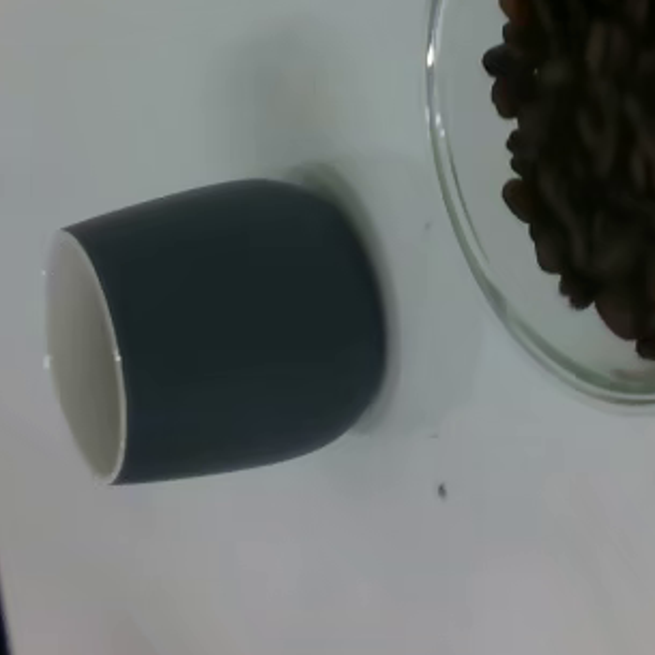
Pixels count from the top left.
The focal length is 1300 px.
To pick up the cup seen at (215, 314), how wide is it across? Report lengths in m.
Maybe 0.112m.
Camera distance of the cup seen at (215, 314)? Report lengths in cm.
Close to 38.4cm.
